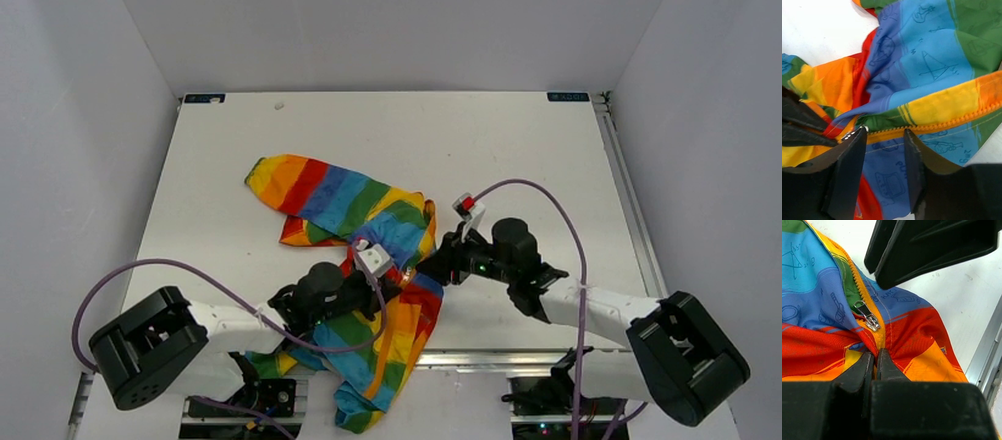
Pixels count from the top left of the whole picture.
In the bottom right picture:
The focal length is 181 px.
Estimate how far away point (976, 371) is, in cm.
22.6
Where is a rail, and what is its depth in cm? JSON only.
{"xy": [1000, 334], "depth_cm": 25.3}
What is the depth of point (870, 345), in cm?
13.0
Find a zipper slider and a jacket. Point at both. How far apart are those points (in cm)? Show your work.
Zipper slider: pixel (868, 317), depth ≈ 13.9 cm
Jacket: pixel (796, 302), depth ≈ 15.1 cm
Gap in the image plane ≈ 6.4 cm
Depth gap = 15.1 − 13.9 = 1.2 cm
Straight-line distance = √(gap in the image plane² + depth gap²) = √(6.4² + 1.2²) = 6.5 cm
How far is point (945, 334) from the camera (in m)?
0.19
